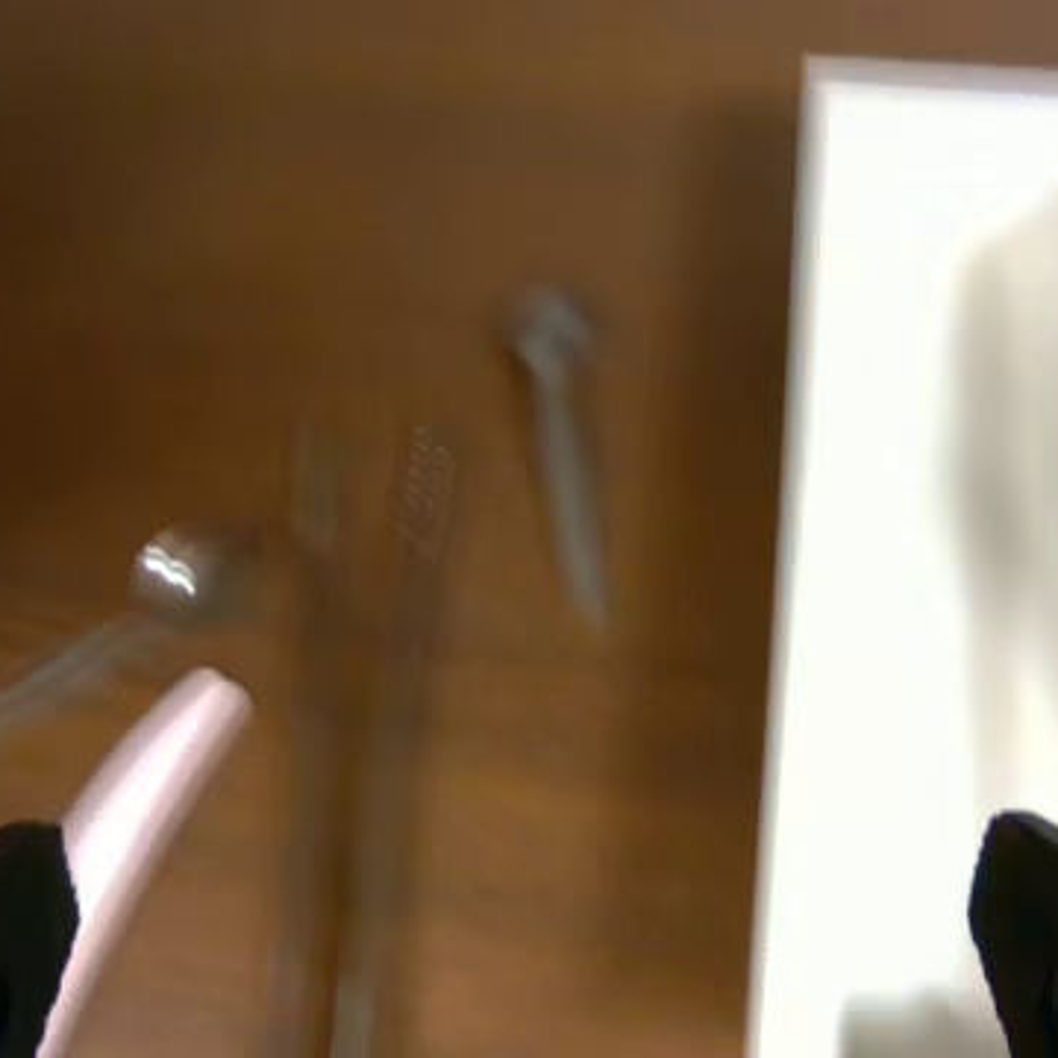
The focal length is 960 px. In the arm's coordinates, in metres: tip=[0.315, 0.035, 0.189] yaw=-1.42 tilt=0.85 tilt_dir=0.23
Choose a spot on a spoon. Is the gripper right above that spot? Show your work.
Spoon: at (189, 562)
Going straight down, the gripper lands at: (582, 903)
Error right in the image ≈ -0.131 m
Error up in the image ≈ 0.108 m
Image right, in the arm's axes = (cos(yaw), sin(yaw)) = (cos(-1.42), sin(-1.42)) = (0.150, -0.989)
Image up, in the arm's axes = (-sin(yaw), cos(yaw)) = (0.989, 0.150)
Move = error right · image right + error up · image up = -0.131 · (0.150, -0.989) + 0.108 · (0.989, 0.150) = (0.087, 0.146) m
Target = tip + move = (0.315, 0.035) + (0.087, 0.146) = (0.402, 0.181) m
Distance to move = √(0.087² + 0.146²) = 0.170 m
Lined up (within 0.02 m)? 0.170 ≥ 0.02, so no
